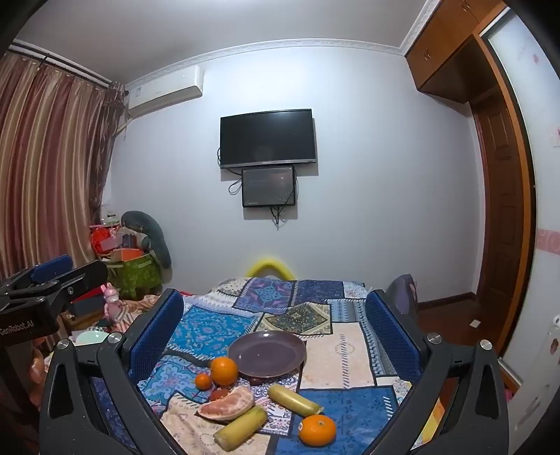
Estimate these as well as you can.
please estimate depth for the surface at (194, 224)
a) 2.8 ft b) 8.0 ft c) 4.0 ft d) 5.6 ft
d
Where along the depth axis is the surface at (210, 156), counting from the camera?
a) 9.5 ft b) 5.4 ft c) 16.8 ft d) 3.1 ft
b
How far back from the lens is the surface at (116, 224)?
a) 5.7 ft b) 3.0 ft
a
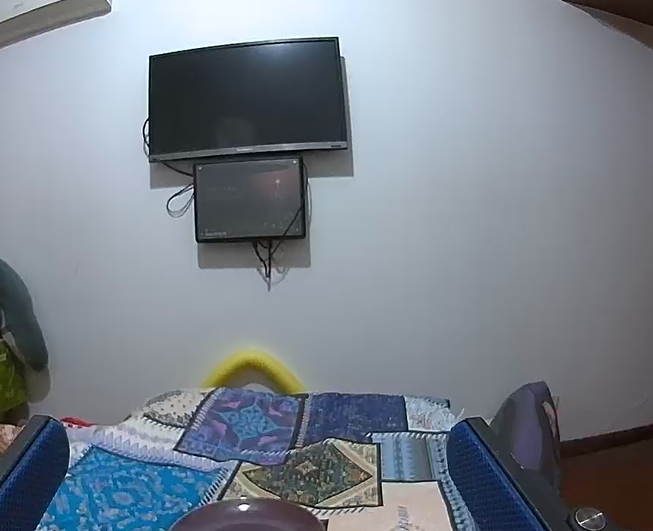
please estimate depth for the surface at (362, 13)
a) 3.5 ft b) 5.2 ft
b
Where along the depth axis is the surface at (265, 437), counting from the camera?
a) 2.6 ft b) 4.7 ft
a
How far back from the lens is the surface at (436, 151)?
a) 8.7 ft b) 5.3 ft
b
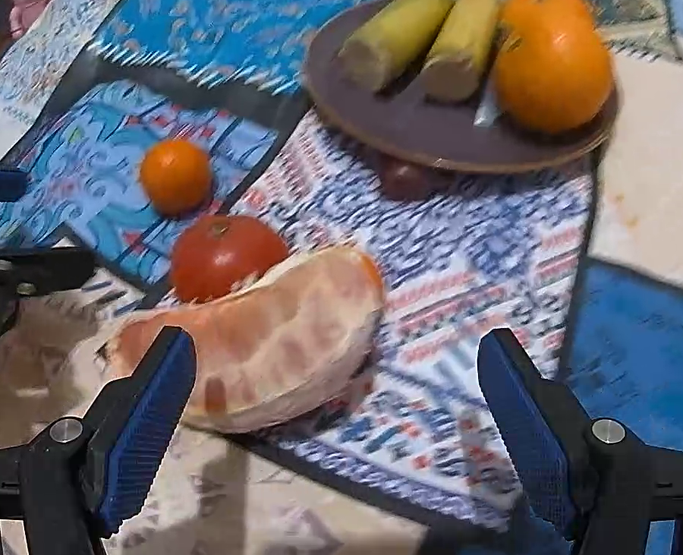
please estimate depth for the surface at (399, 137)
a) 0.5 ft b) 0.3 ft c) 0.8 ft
c
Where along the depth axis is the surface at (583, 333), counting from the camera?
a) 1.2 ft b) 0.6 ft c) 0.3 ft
b
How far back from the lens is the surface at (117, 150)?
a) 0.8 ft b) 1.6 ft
a
